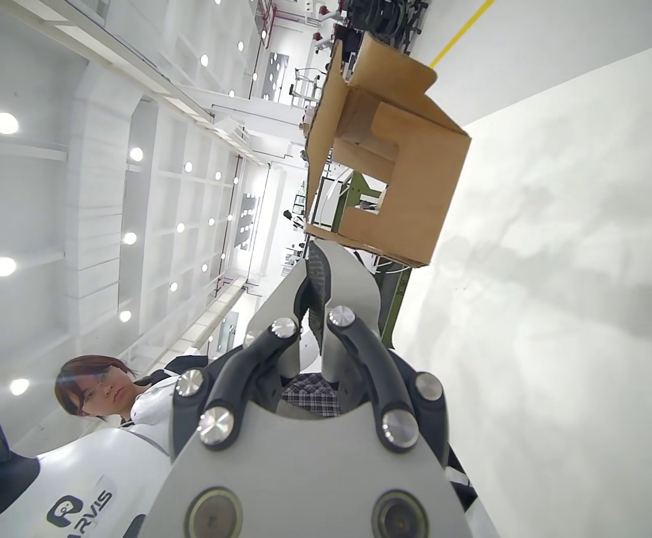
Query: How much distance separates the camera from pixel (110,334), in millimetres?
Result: Looks like 4279 millimetres.
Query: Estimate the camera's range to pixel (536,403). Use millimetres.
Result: Depth: 272 millimetres.
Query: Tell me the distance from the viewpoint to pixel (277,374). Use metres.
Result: 0.082 metres, roughly.
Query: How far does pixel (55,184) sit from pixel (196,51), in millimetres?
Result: About 3550 millimetres, straight-line.
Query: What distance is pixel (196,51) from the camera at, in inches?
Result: 178.5 inches.
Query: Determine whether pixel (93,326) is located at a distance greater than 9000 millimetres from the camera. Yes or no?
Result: No.
